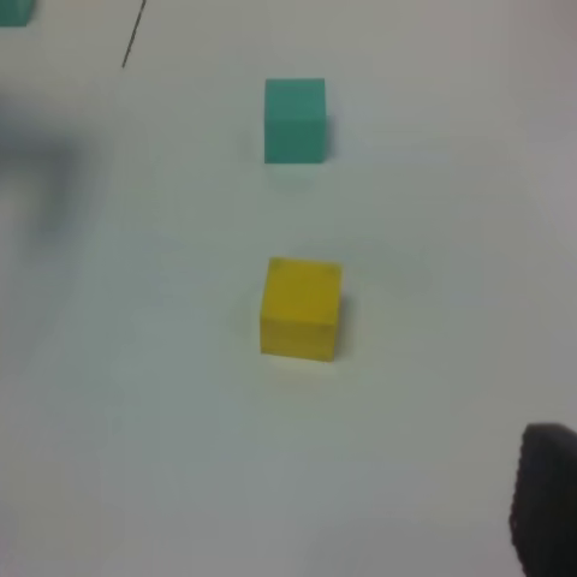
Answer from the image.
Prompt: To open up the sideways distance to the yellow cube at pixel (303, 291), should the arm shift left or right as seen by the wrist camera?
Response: left

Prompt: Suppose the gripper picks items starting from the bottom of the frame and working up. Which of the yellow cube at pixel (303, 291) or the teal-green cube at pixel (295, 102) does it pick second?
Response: the teal-green cube

